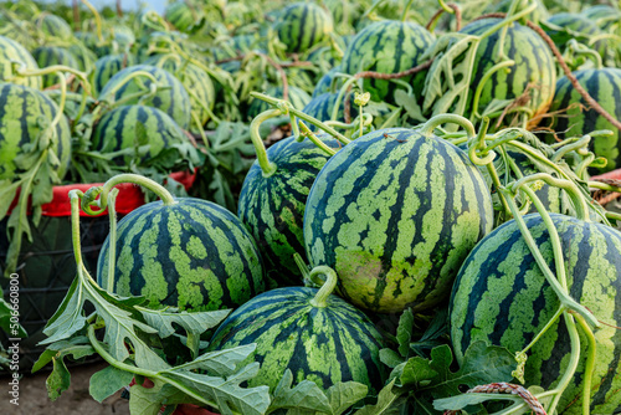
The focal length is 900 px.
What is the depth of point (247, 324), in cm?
107.8
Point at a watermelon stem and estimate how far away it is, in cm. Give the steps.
Location: (260, 142)
Edge pixels: (262, 112), (263, 177)
Size in the image = √((263 − 262)² + (177 − 112)²) = 65 px
Actual size ≈ 9.2 cm
Distance = focal length × actual size ÷ size in the image = 900 × 9.2 ÷ 65 = 127.4 cm
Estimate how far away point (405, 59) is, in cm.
159.7
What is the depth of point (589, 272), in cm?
96.5
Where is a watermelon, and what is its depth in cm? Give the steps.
Location: (396, 219)
Edge pixels: (339, 286), (458, 149)
Size in the image = √((458 − 339)² + (286 − 149)²) = 181 px
Actual size ≈ 21.6 cm
Distance = focal length × actual size ÷ size in the image = 900 × 21.6 ÷ 181 = 107.4 cm
